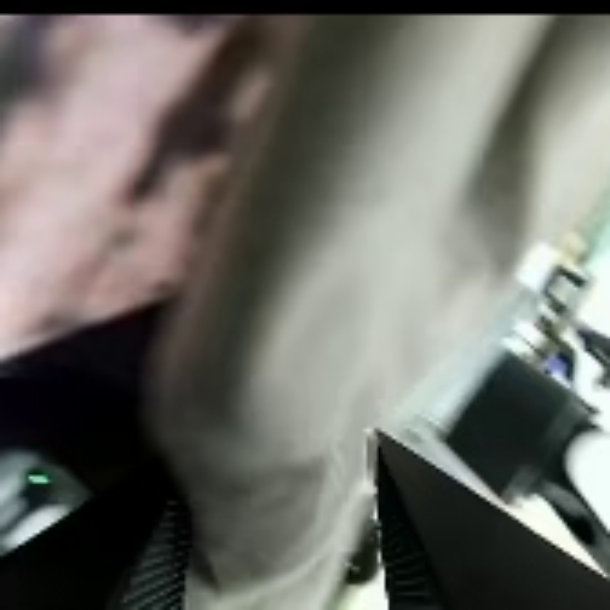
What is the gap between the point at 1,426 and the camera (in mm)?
163

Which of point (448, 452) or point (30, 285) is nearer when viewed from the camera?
point (30, 285)

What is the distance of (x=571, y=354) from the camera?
8.986 feet

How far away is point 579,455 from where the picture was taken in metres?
0.624

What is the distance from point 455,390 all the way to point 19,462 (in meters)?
0.457

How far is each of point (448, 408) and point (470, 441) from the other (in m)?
0.057

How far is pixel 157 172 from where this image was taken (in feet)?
0.516

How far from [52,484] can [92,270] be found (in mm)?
58

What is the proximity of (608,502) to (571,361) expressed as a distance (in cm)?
220.7

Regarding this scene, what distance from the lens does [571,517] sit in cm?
64.7

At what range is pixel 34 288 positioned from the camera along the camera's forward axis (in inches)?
5.80

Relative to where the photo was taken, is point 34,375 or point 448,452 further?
point 448,452

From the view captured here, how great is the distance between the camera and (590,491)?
0.618 meters

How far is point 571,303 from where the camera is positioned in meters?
2.742

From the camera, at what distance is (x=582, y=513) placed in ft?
2.075

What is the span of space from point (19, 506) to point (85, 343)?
0.041 meters

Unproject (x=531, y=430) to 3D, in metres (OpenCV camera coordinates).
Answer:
(0.165, 0.091, 0.635)

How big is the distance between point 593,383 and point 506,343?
2.241 metres

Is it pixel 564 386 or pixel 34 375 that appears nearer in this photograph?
pixel 34 375

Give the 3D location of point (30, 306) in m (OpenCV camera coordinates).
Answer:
(-0.047, 0.000, 0.149)

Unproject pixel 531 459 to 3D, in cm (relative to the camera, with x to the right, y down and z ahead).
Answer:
(16.5, 11.2, 63.4)
